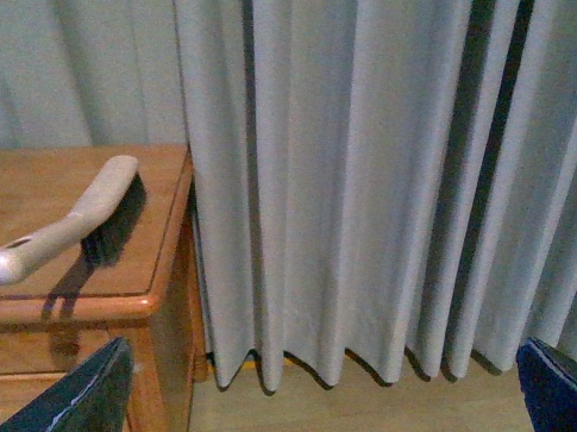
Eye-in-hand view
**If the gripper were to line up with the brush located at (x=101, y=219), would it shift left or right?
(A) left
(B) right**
(A)

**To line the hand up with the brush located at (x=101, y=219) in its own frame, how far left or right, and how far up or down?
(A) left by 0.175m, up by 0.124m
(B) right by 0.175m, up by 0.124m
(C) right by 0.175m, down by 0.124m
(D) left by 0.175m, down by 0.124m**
(D)

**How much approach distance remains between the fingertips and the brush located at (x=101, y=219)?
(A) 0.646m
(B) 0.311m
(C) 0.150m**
(B)

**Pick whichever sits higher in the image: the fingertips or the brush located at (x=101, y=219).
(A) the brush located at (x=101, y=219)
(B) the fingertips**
(A)

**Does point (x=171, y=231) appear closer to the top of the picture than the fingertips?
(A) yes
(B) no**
(A)

